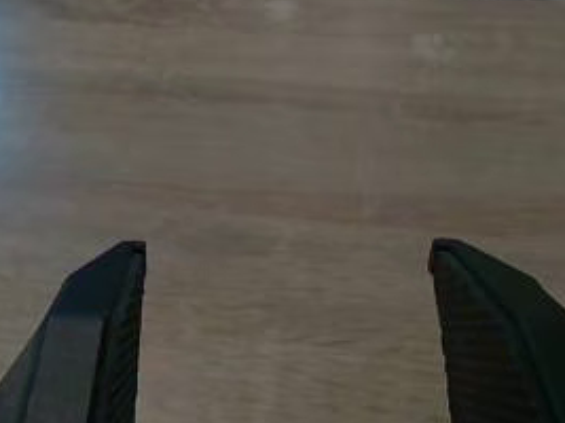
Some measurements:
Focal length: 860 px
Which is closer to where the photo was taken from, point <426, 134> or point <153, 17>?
Point <426, 134>

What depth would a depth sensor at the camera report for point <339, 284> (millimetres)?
289 millimetres

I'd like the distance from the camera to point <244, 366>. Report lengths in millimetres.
254 millimetres

